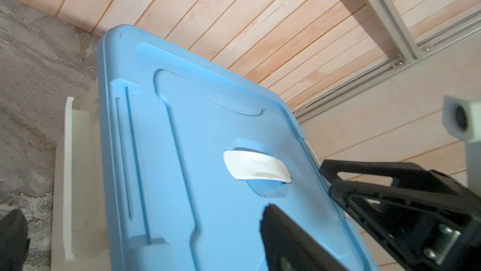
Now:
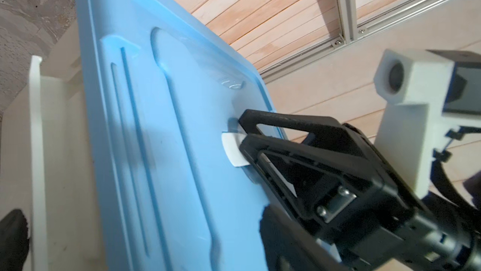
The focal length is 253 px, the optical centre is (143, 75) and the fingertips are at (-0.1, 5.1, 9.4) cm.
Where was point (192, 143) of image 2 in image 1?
[186, 155]
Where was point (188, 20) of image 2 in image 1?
[195, 61]
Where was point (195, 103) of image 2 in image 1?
[193, 127]
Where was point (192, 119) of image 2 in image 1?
[187, 139]
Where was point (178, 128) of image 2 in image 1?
[174, 142]
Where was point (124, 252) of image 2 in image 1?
[115, 214]
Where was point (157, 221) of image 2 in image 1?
[141, 198]
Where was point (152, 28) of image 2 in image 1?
[155, 70]
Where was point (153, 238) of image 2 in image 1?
[137, 209]
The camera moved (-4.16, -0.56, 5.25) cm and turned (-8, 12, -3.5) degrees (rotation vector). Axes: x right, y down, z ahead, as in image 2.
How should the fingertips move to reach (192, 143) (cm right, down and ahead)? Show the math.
Match in image 1: (186, 155)
Lens distortion: small
Without the rotation = (186, 155) rotated by (8, -12, 3.5) degrees = (128, 118)
Disparity in x = 128 − 192 = -64 px
Pixels from centre = 128 − 143 = -15 px
Depth = (focal length × move right − pixels from centre × move ahead) ÷ disparity = (253 × (-4.16) − (-15) × 5.25) ÷ (-64) = (-1052.48 − (-78.75)) ÷ (-64) = -973.73 ÷ (-64) = 15.2 cm
Right of the camera ≈ 3.0 cm
Down from the camera ≈ 3.8 cm
From the fingertips = (right, down, depth) − fingertips = (3.0, 3.8, 15.2) − (-0.1, 5.1, 9.4) = (3.1, -1.3, 5.8) cm
Between the fingers? no
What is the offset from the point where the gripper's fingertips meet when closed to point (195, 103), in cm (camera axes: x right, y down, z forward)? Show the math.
Match in image 1: (193, 127)
Lens distortion: small
Without the rotation = (193, 127) rotated by (8, -12, 3.5) degrees = (137, 92)
Disparity in x = 137 − 195 = -58 px
Pixels from centre = 137 − 143 = -6 px
Depth = (focal length × move right − pixels from centre × move ahead) ÷ disparity = (253 × (-4.16) − (-6) × 5.25) ÷ (-58) = (-1052.48 − (-31.5)) ÷ (-58) = -1020.98 ÷ (-58) = 17.6 cm
Right of the camera ≈ 3.7 cm
Down from the camera ≈ 1.8 cm
From the fingertips = (right, down, depth) − fingertips = (3.7, 1.8, 17.6) − (-0.1, 5.1, 9.4) = (3.8, -3.3, 8.2) cm
Between the fingers? no
